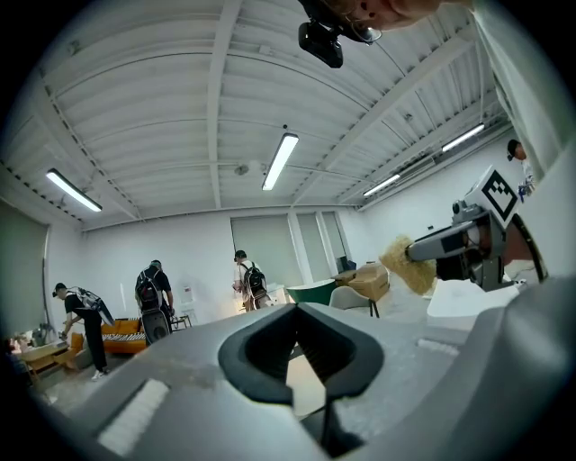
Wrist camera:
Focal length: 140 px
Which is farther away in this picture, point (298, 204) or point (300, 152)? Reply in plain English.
point (298, 204)

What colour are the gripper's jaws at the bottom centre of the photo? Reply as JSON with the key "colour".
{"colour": "black"}

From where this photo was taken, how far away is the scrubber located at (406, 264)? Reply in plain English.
It's about 0.15m away.

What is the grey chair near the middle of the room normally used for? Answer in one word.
Sitting

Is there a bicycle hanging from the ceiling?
No, there is no bicycle hanging from the ceiling.

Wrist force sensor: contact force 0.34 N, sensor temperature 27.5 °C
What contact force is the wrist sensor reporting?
The wrist sensor is reporting a contact force of 0.34 N.

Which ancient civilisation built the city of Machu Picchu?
Machu Picchu was built by the Inca civilisation.

